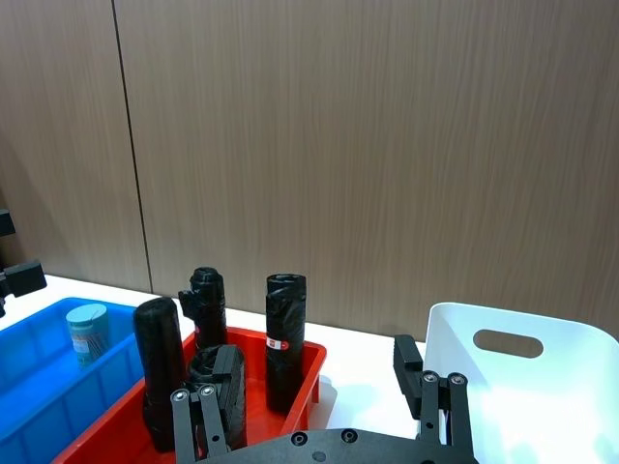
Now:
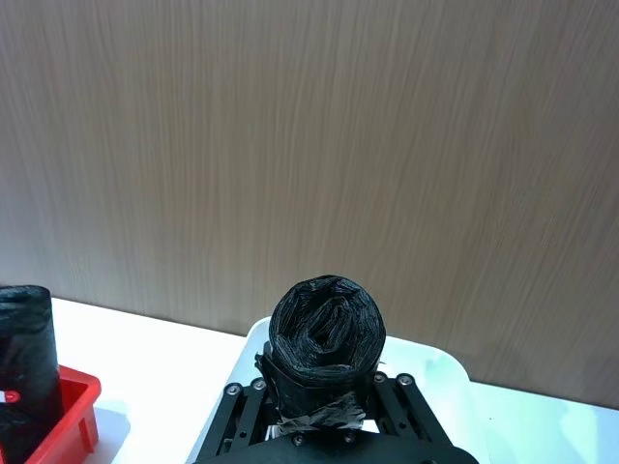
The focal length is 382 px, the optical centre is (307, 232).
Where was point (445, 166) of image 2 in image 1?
[566, 185]
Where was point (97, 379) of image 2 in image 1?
[323, 347]
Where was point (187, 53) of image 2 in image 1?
[370, 125]
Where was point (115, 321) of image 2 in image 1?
hidden
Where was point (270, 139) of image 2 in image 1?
[427, 177]
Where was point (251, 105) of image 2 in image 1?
[415, 155]
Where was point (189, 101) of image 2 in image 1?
[369, 156]
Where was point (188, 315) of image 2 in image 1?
[353, 322]
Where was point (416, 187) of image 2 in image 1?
[543, 202]
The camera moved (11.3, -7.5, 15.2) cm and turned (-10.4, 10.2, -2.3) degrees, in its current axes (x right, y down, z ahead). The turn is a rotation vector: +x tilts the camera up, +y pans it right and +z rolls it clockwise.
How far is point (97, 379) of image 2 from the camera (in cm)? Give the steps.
In image 1: (323, 347)
Lens distortion: small
Corrected for the turn = (323, 347) rotated by (10.4, -10.2, 2.3) degrees = (252, 274)
Parallax in x = 252 - 97 = 155 px
Pixels from centre = 252 - 307 = -55 px
Depth = (focal length * move right - pixels from centre * move ahead) / parallax = (382 * 11.3 - (-55) * 15.2) / 155 = (4316.6 - (-836)) / 155 = 5152.6 / 155 = 33.2 cm
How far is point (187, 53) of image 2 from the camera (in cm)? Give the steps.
In image 1: (370, 125)
Lens distortion: small
Corrected for the turn = (370, 125) rotated by (10.4, -10.2, 2.3) degrees = (309, 49)
Parallax in x = 309 - 187 = 122 px
Pixels from centre = 309 - 307 = 2 px
Depth = (focal length * move right - pixels from centre * move ahead) / parallax = (382 * 11.3 - 2 * 15.2) / 122 = (4316.6 - 30.4) / 122 = 4286.2 / 122 = 35.1 cm
